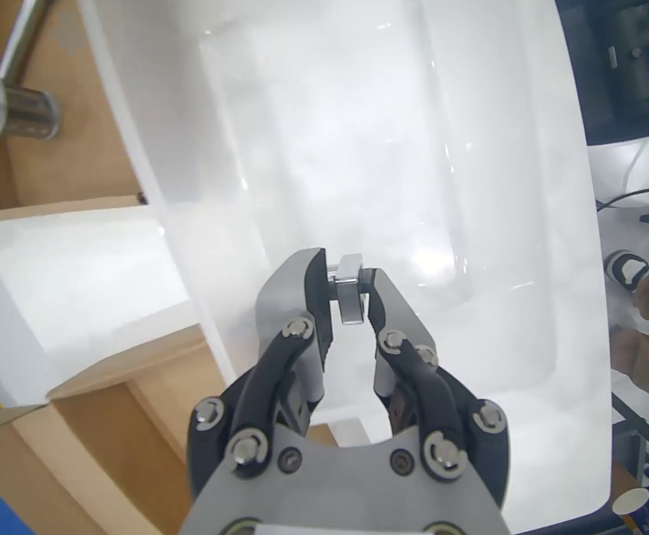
1. Distance from camera to point (506, 35): does it exceed 0.1m? (Y/N)
Y
2. Please tell me the depth of point (342, 465) as seen from the camera. Round it.
Close to 0.06m.
3. what's the real distance point (123, 435) to point (147, 140)
Round it.
I get 0.31m.
4. Does the gap between the lens and point (435, 408) exceed 0.1m? (Y/N)
N
5. Please estimate how far point (506, 35) lies from point (342, 465). Round it.
About 0.28m apart.
6. Determine whether point (147, 140) is positioned at a distance of less than 0.3m from the camera. (Y/N)
Y
